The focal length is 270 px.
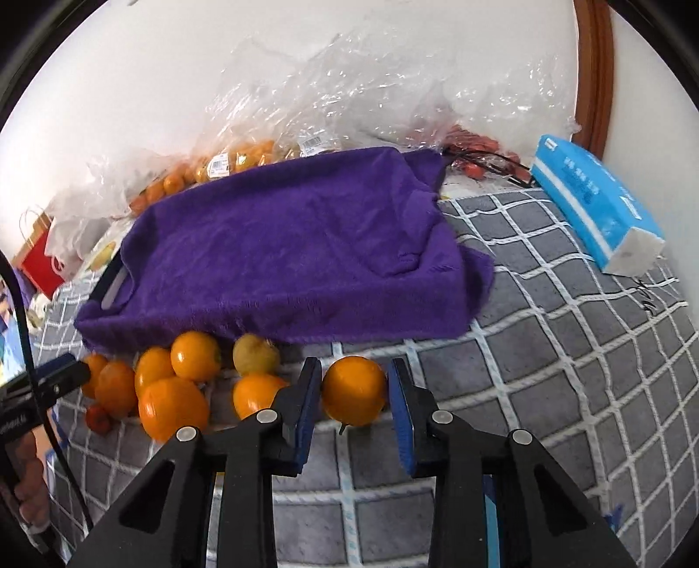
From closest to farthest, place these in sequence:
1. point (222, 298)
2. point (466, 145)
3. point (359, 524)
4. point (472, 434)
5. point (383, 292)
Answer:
point (472, 434) < point (359, 524) < point (383, 292) < point (222, 298) < point (466, 145)

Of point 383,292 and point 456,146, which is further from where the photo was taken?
point 456,146

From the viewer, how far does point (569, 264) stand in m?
0.16

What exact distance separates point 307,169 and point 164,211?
0.20 metres

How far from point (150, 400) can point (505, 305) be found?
211 mm

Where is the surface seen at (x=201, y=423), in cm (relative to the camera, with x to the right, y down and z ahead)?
(-8.1, 6.7, 11.4)

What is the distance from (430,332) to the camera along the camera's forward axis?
145 mm

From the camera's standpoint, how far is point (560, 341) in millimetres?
125

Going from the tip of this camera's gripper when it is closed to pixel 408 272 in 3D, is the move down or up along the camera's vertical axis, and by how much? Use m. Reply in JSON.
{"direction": "up", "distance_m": 0.053}

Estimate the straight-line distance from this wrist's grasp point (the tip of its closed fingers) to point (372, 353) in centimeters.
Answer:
2.2

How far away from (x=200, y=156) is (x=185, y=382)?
41.8 cm

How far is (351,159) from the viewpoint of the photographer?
10.40 inches

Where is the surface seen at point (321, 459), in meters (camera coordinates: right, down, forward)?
(-0.016, 0.078, 0.112)

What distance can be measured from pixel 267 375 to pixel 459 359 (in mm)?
102

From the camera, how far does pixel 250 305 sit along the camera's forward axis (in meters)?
0.14

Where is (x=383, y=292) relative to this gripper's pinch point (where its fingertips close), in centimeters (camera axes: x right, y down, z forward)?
(1.3, -3.9, 0.5)

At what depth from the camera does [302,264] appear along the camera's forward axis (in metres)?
0.20

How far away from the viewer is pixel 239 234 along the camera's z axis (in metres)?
0.24

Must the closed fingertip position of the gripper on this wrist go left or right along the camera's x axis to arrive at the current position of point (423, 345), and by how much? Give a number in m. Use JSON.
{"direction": "right", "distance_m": 0.038}

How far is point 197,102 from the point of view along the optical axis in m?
0.33

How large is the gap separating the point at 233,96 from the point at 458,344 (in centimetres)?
43.0

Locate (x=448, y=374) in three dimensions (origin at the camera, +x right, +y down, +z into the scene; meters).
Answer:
(0.050, 0.041, 0.133)

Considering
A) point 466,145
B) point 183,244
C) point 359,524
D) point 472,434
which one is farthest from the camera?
point 466,145

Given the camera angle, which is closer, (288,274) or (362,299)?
(362,299)

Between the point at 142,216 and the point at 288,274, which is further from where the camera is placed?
the point at 142,216

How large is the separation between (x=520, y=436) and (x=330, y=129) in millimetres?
342

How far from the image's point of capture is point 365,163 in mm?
262
